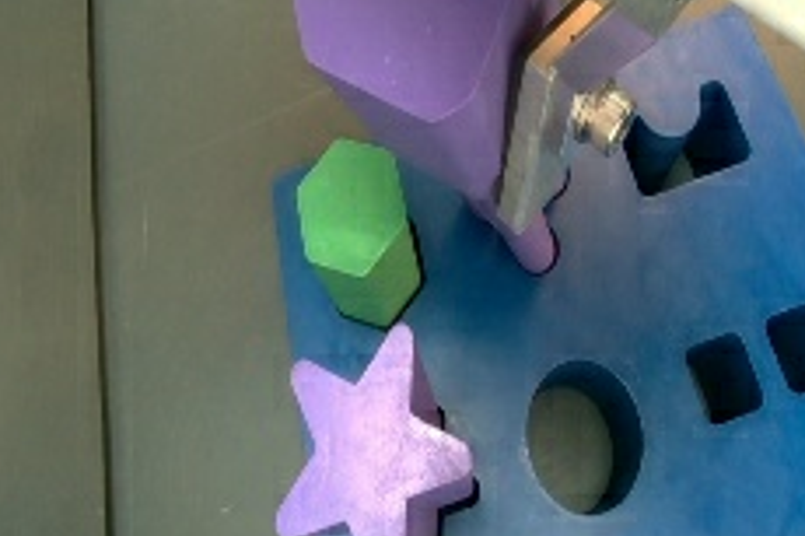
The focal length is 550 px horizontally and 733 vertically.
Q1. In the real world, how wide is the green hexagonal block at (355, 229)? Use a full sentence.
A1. The span of the green hexagonal block at (355, 229) from edge to edge is 35 mm.

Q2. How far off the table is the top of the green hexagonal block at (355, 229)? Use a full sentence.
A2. The top of the green hexagonal block at (355, 229) is 100 mm above the table.

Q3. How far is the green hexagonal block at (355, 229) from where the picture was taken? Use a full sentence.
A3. The green hexagonal block at (355, 229) has a depth from the camera of 189 mm.

